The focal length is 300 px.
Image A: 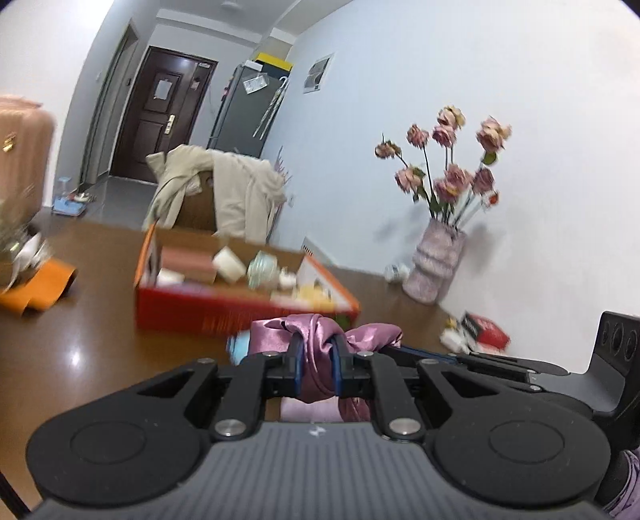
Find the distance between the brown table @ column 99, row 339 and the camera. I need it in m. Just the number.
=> 0.280
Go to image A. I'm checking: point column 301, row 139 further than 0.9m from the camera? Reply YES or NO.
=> YES
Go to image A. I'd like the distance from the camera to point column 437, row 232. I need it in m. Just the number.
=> 0.806
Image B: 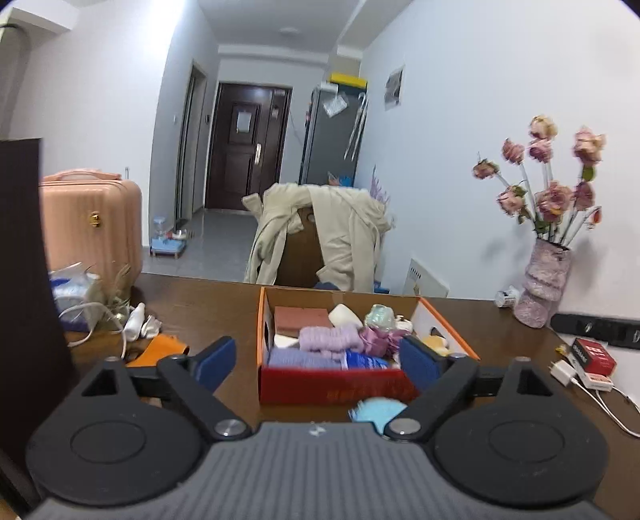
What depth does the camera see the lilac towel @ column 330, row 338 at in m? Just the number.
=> 0.473
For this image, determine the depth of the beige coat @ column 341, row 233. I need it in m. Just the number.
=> 1.221
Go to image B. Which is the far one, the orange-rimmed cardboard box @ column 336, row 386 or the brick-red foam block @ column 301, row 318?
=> brick-red foam block
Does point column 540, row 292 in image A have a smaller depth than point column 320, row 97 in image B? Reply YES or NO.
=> YES
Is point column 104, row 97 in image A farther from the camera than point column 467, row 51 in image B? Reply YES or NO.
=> YES
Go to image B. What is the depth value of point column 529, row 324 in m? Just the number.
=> 0.692
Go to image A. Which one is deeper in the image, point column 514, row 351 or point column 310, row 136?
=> point column 310, row 136
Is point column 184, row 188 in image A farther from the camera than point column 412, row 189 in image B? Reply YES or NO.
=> NO
